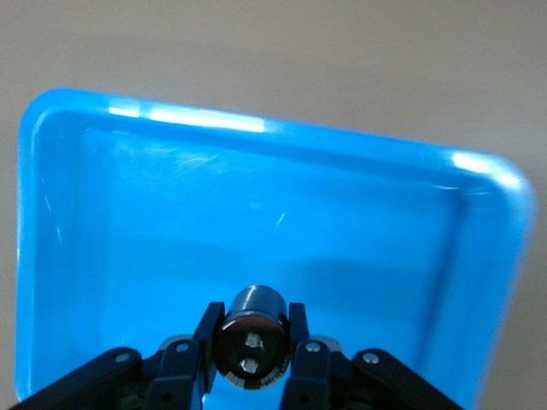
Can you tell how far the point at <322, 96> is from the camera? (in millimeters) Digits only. 224
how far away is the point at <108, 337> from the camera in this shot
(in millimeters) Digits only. 271
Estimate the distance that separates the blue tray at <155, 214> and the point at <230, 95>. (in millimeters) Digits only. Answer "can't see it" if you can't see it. 104
